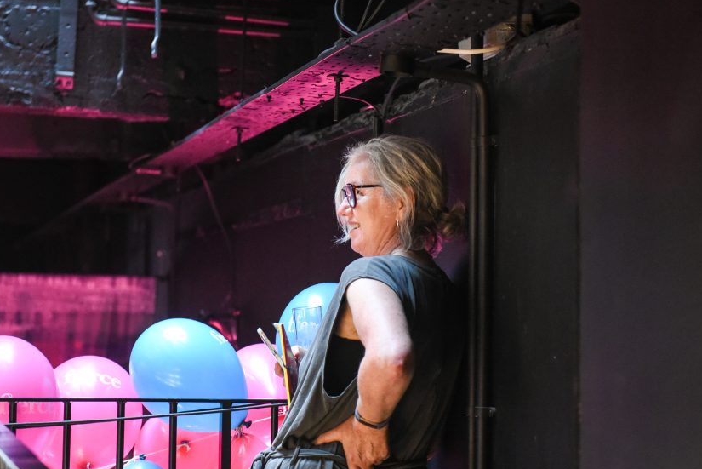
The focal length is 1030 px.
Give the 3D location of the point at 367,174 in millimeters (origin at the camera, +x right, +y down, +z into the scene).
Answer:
(39, -142, 2474)

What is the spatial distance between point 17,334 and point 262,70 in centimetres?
302

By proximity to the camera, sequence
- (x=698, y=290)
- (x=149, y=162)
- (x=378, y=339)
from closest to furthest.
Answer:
(x=698, y=290)
(x=378, y=339)
(x=149, y=162)

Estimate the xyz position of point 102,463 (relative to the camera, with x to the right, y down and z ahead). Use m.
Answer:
(-0.92, 0.85, 3.82)

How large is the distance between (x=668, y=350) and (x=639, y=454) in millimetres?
211

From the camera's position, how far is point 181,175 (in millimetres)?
6481

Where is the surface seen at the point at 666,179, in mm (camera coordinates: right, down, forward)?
(554, -97, 1807)

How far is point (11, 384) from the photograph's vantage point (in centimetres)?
350

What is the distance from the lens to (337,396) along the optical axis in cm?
229

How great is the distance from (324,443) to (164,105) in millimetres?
3218

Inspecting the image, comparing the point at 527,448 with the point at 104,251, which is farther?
the point at 104,251

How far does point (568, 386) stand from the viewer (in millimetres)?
2187

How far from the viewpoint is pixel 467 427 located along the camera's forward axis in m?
2.58

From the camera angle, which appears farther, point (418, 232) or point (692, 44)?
point (418, 232)

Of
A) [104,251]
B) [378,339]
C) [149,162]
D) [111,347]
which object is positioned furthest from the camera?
[104,251]

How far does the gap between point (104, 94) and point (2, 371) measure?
1.99 metres

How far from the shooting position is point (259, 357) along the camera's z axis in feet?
12.6

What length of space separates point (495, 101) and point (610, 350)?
0.83 m

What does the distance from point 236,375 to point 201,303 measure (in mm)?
2979

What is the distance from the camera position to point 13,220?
9.30 m

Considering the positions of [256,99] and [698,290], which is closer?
[698,290]

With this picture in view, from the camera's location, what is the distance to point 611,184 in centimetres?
197

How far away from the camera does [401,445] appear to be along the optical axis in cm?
238
